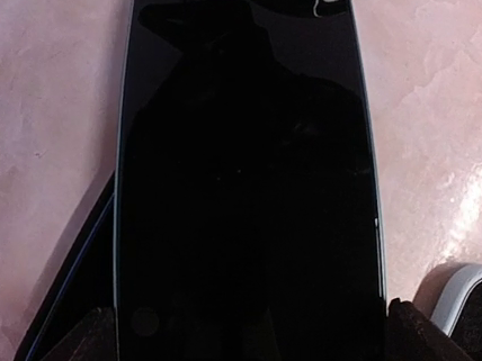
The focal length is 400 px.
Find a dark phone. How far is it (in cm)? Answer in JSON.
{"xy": [250, 289], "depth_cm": 9.6}
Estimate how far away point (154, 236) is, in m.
0.10
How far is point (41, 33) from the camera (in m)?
0.13
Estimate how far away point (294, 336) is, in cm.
9.2
